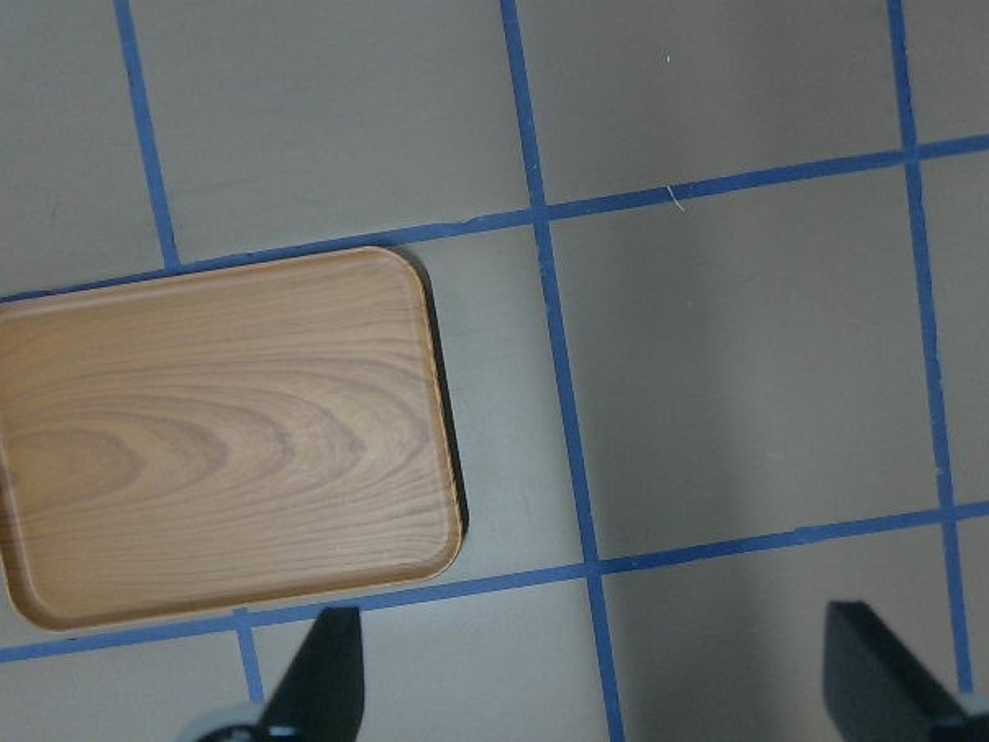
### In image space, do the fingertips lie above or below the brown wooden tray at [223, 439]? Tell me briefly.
In the photo, the fingertips are below the brown wooden tray at [223, 439].

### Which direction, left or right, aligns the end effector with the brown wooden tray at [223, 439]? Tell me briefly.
It's left for the brown wooden tray.

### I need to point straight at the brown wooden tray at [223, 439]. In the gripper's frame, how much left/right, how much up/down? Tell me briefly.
It's 21.9 centimetres to the left and 4.1 centimetres down.

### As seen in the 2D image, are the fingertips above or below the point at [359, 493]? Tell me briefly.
In the 2D image, the fingertips are below the point at [359, 493].

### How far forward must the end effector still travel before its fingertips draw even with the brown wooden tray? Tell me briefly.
The brown wooden tray: 34.3 centimetres.

